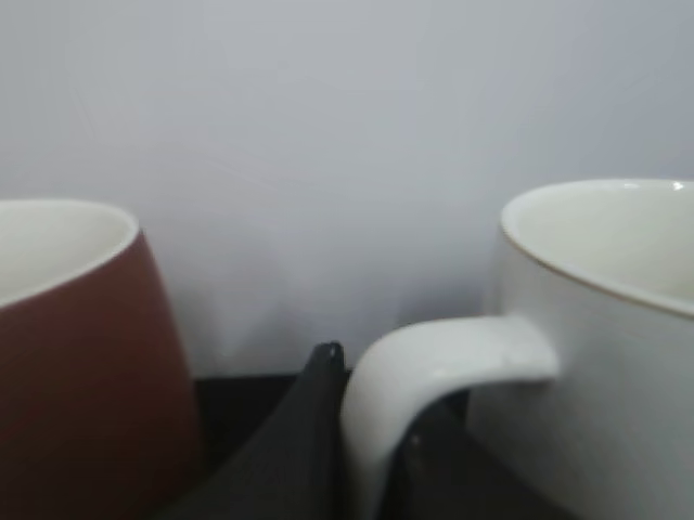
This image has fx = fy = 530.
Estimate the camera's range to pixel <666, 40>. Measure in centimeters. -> Looks like 19.2 centimeters.
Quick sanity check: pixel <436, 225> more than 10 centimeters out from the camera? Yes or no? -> Yes
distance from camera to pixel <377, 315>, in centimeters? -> Pixel <377, 315> sits about 22.4 centimeters away.
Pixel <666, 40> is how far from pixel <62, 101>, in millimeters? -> I get 213 millimeters.
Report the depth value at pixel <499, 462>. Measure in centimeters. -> Roughly 7.4 centimeters.
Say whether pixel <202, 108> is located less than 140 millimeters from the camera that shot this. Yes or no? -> No
